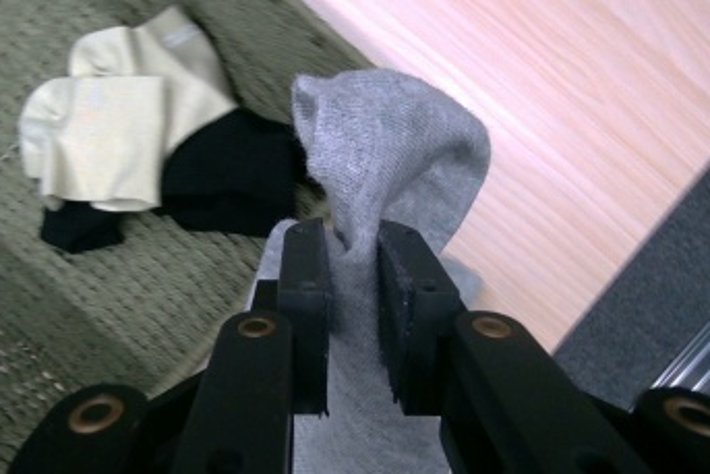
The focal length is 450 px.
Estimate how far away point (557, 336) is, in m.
0.32
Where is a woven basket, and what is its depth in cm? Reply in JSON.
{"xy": [13, 321], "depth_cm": 30.8}
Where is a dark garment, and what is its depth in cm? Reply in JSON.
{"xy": [232, 172], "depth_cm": 25.7}
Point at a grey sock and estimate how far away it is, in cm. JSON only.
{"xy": [394, 141], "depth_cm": 8.7}
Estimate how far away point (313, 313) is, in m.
0.07
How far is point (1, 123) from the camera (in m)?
0.31
